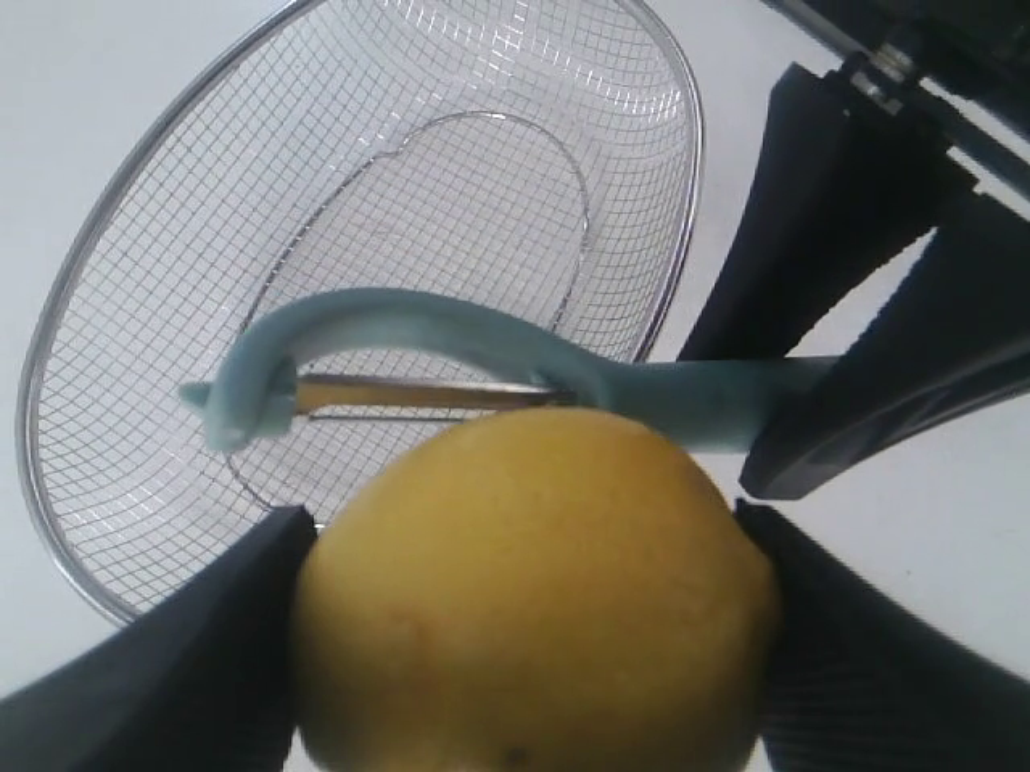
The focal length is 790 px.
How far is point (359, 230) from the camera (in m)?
0.37
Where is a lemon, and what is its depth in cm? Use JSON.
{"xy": [541, 595], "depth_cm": 8.2}
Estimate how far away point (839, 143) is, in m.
0.15
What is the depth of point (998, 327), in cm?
12.8
